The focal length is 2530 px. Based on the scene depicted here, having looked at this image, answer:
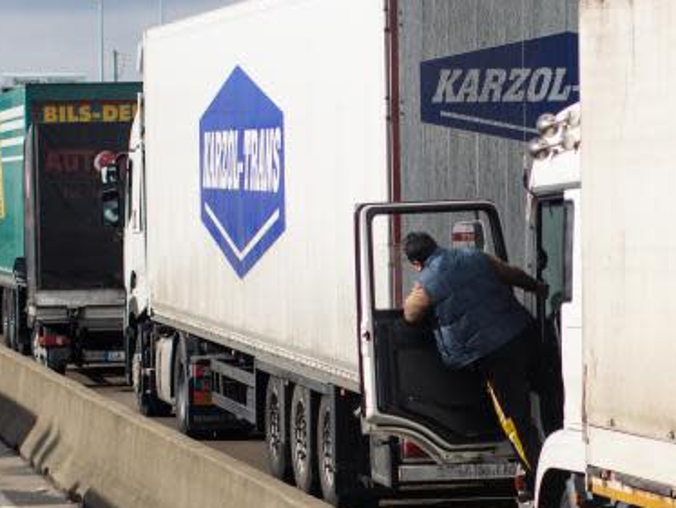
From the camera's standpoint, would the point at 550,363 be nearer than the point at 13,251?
Yes

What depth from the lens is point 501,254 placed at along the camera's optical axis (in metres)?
16.6

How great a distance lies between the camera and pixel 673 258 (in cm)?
1209

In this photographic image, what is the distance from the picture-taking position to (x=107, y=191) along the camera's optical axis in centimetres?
2908

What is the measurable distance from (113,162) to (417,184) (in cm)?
1517

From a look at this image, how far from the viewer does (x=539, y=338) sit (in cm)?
1548

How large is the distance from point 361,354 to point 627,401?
171 inches

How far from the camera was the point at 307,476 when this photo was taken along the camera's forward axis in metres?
19.5

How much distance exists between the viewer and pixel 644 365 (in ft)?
40.9

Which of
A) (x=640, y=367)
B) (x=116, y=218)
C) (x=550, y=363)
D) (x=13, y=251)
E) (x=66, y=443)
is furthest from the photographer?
(x=13, y=251)

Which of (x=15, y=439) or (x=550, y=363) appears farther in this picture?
(x=15, y=439)

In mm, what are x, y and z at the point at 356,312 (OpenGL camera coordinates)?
(122, -398, -17152)

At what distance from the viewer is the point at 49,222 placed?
3256 centimetres

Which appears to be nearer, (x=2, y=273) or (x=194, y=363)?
(x=194, y=363)

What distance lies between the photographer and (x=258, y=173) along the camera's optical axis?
67.0ft

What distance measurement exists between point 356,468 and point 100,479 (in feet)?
7.19

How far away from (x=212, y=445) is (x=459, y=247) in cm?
859

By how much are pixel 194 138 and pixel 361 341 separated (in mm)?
6975

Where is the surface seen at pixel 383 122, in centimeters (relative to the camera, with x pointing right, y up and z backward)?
(30, 87, -1683)

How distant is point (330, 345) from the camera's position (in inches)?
713

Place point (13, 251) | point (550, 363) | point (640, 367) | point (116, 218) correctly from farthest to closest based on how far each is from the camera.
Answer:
point (13, 251)
point (116, 218)
point (550, 363)
point (640, 367)

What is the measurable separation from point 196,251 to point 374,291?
7.07 metres

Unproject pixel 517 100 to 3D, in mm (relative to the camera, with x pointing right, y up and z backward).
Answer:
(1200, 1027, -17204)
